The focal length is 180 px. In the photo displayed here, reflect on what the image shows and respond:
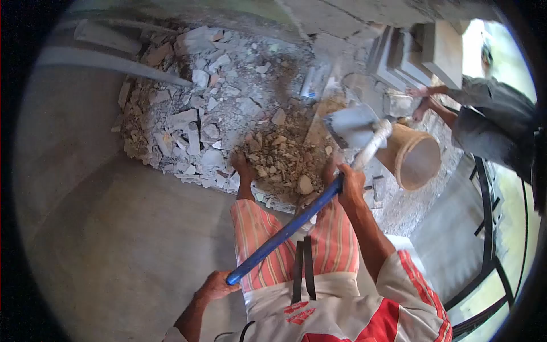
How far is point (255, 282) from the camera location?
0.456 m

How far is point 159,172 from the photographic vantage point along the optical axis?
1003 mm

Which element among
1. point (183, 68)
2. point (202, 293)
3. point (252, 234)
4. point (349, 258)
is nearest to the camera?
point (202, 293)

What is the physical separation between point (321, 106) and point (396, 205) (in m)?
1.033

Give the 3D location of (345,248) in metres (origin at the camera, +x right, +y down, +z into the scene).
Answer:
(0.215, 0.252, 0.500)

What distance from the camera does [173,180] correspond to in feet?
3.314

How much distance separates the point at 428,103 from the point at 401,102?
230 mm

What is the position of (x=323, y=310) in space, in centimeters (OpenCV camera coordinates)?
(6.9, 21.7, 20.1)

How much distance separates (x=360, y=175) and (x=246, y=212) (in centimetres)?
42.4

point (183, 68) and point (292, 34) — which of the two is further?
point (183, 68)

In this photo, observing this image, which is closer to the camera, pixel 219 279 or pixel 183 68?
pixel 219 279

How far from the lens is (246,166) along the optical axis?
961 millimetres

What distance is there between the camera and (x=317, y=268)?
48.3 centimetres

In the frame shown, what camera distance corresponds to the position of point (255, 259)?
0.416 metres

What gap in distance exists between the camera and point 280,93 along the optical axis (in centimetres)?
95.3

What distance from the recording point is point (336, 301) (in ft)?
0.875

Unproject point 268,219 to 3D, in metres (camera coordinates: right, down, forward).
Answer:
(-0.047, 0.202, 0.721)

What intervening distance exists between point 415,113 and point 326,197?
3.137 feet

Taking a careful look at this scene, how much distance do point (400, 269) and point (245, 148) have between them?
2.923ft

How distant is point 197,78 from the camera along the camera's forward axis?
83.7 centimetres

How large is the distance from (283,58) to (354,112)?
58.0cm

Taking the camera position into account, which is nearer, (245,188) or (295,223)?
(295,223)

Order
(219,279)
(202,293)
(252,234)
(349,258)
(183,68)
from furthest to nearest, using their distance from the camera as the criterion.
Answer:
1. (183,68)
2. (252,234)
3. (349,258)
4. (219,279)
5. (202,293)
